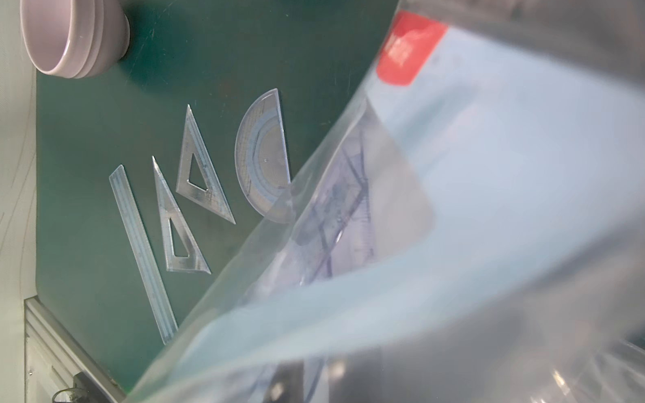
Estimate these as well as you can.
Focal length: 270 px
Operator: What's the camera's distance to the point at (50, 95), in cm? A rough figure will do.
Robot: I'd estimate 40 cm.
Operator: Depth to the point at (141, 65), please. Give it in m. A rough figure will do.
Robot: Approximately 0.30 m.
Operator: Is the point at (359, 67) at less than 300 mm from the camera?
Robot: Yes.
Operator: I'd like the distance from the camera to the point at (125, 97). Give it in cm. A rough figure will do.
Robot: The point at (125, 97) sits about 32 cm away.
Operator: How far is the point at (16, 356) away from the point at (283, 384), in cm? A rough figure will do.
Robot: Straight line: 79 cm.
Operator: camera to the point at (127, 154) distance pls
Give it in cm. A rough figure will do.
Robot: Approximately 33 cm.
